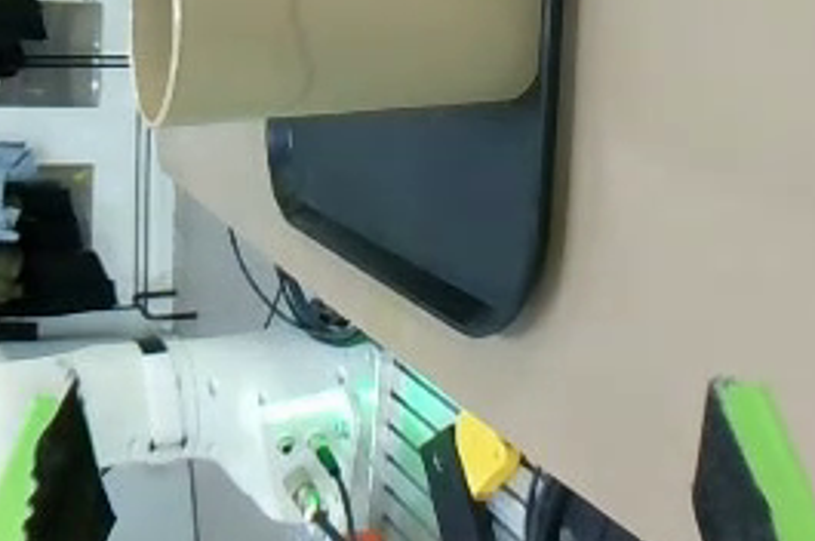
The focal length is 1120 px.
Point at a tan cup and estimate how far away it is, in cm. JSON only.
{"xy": [262, 13], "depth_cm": 39.2}
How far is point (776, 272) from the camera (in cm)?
33.6
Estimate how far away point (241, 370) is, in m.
0.97
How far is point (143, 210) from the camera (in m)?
4.39
